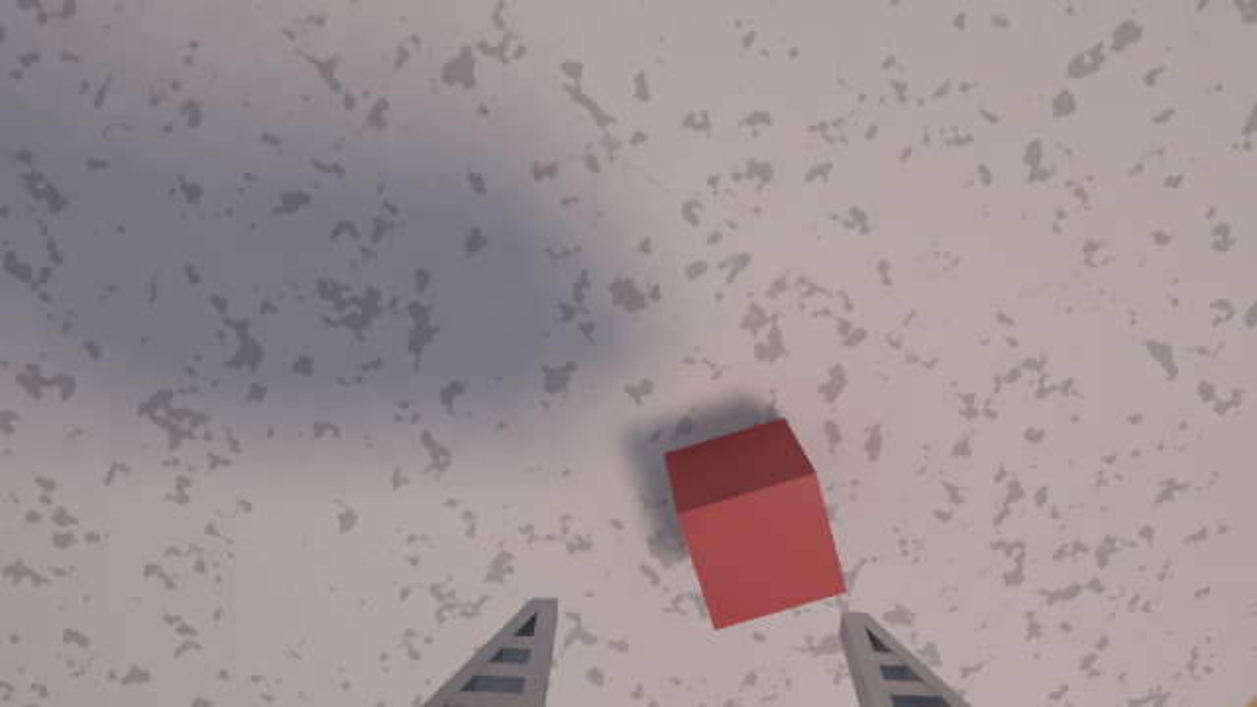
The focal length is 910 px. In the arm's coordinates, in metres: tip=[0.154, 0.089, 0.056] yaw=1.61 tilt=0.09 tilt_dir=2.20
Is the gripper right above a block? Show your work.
Block: pixel (755, 523)
Going straight down, the gripper lands at: (657, 426)
Offset right in the picture ~ 0.020 m
Offset up in the picture ~ -0.009 m
Picture right, in the arm's axes = (cos(yaw), sin(yaw)) = (cos(1.61), sin(1.61)) = (-0.039, 0.999)
Picture up, in the arm's axes = (-sin(yaw), cos(yaw)) = (-0.999, -0.039)
Move = offset right * picture right + offset up * picture up = 0.020 * (-0.039, 0.999) + (-0.009) * (-0.999, -0.039) = (0.008, 0.020) m
Goal = tip + move = (0.154, 0.089) + (0.008, 0.020) = (0.162, 0.109) m
Distance to move = sqrt(0.008**2 + 0.020**2) = 0.022 m
Lined up (within 0.02 m)? 0.022 >= 0.02, so no
